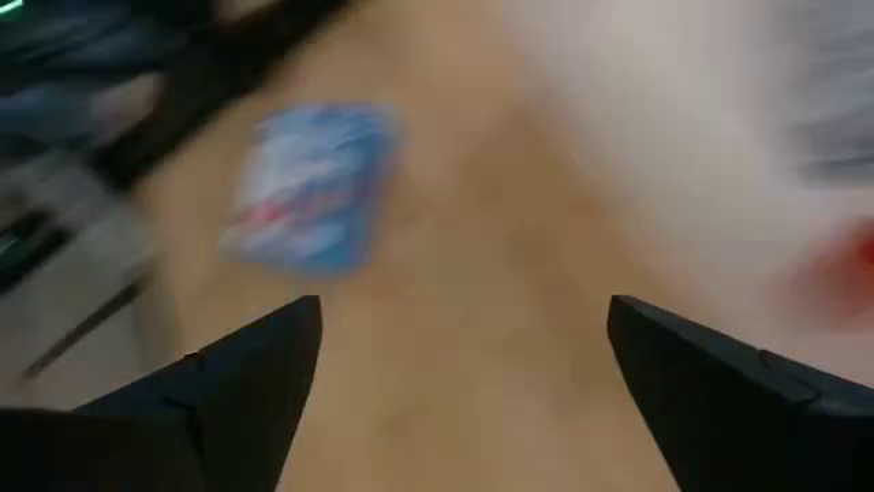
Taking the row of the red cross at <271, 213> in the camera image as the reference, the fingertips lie below it.
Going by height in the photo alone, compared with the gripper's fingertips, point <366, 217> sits higher.
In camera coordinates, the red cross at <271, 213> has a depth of 43.2 cm.
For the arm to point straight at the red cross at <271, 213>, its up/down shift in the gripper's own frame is 6.6 cm down.
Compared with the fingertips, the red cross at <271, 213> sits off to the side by 17.3 cm to the left.
